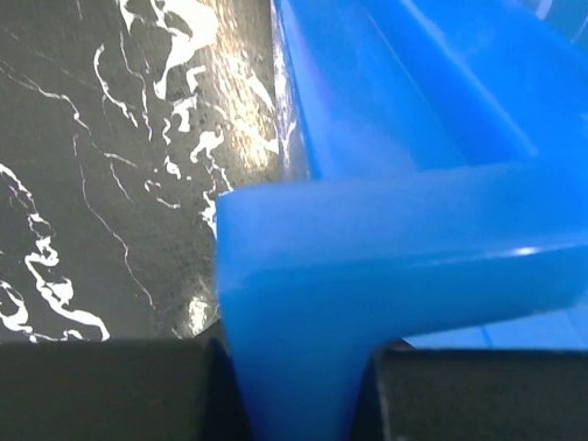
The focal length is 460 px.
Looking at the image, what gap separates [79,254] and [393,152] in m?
0.255

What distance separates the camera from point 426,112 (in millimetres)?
86

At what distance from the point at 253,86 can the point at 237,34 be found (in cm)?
2.5

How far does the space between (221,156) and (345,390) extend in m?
0.194

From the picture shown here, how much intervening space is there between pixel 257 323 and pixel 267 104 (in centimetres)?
18.5

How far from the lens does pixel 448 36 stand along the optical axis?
0.293 feet

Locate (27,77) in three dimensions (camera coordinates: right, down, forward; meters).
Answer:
(-0.124, -0.067, 0.215)

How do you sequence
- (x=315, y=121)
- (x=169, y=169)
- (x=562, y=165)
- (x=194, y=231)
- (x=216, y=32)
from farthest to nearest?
(x=194, y=231) → (x=169, y=169) → (x=216, y=32) → (x=315, y=121) → (x=562, y=165)

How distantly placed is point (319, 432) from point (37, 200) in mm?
242

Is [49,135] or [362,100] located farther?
[49,135]

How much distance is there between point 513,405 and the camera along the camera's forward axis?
1.57 inches

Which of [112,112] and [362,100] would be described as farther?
[112,112]

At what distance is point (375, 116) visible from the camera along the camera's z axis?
0.086 m

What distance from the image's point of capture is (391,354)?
44 millimetres

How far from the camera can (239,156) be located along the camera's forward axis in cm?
24.3

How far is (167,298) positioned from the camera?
1.010ft

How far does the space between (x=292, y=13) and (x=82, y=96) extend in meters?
0.140

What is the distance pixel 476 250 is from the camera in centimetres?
5.0

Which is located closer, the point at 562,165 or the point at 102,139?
the point at 562,165

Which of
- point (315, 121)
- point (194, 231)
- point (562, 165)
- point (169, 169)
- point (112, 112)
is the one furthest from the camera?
point (194, 231)

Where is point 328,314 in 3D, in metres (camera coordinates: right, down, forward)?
(0.004, 0.011, 0.053)

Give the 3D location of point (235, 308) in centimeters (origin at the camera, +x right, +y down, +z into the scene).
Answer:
(-0.7, 1.0, 5.1)

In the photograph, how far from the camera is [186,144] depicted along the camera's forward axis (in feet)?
0.779
